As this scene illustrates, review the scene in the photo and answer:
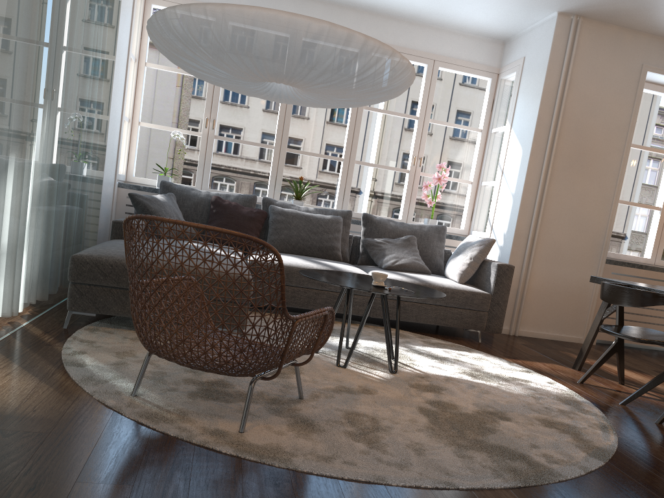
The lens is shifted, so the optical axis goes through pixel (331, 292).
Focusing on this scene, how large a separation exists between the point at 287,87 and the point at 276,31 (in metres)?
0.78

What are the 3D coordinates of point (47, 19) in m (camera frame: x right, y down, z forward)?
(-1.37, -1.31, 2.75)

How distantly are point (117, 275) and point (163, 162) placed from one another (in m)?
59.9

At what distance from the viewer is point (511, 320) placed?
521cm

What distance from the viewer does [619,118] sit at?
5.09 metres

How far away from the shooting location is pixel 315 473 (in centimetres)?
181

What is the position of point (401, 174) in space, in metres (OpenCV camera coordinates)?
(6.65, -11.20, 54.72)

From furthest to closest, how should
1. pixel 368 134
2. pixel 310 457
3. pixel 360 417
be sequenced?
pixel 368 134 > pixel 360 417 > pixel 310 457

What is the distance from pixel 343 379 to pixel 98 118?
261 cm

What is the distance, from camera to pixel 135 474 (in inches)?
64.5

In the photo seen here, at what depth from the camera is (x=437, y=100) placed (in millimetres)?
53512

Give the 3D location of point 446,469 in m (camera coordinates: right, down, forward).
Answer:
(0.40, 0.62, 1.99)

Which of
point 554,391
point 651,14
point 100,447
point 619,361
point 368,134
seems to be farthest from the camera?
point 368,134

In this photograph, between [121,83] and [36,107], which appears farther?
[121,83]

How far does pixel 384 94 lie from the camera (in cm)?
314

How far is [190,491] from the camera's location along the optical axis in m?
1.59

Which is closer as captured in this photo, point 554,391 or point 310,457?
point 310,457

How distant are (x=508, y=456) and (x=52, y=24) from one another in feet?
9.55

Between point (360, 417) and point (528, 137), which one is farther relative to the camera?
point (528, 137)

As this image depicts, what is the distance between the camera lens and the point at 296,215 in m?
4.91

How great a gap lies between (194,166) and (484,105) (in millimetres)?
35387

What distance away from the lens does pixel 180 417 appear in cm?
208

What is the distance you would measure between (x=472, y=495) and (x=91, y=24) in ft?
11.3
